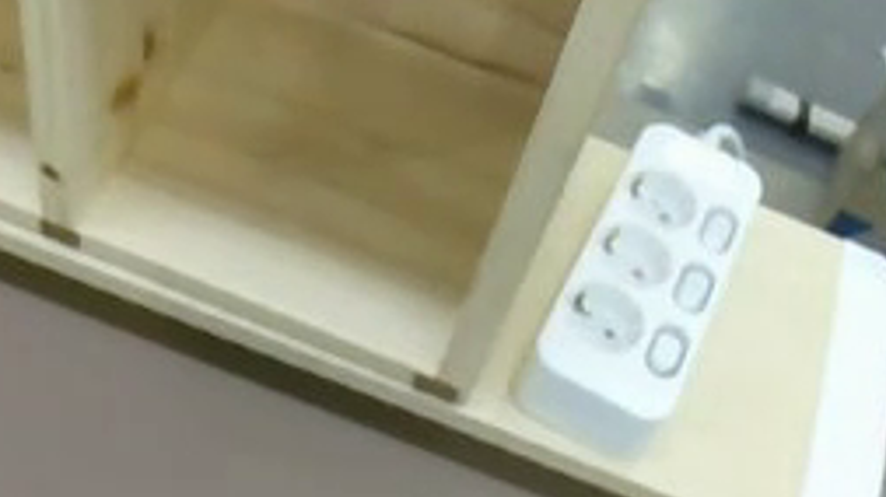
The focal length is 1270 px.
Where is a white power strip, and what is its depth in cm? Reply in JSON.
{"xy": [618, 344], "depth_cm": 56.3}
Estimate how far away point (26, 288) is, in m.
0.626
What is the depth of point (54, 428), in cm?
59.5
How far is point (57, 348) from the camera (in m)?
0.614
